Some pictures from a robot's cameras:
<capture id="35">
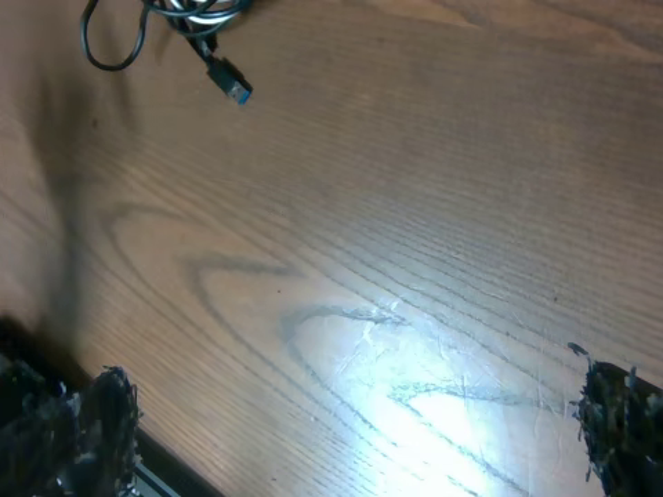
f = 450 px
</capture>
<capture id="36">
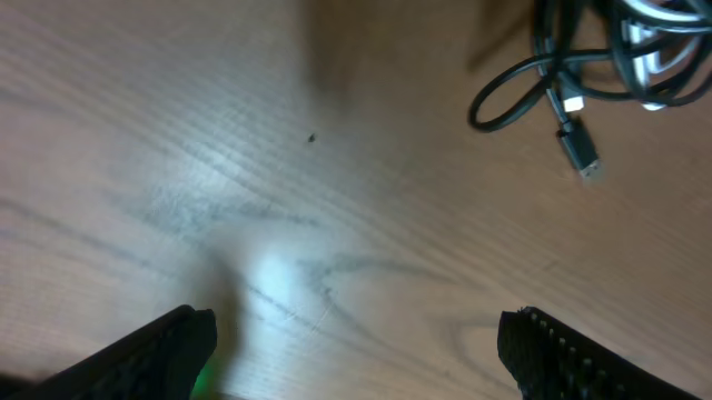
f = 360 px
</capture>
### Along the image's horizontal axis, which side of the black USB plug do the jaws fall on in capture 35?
right

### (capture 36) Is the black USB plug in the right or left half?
right

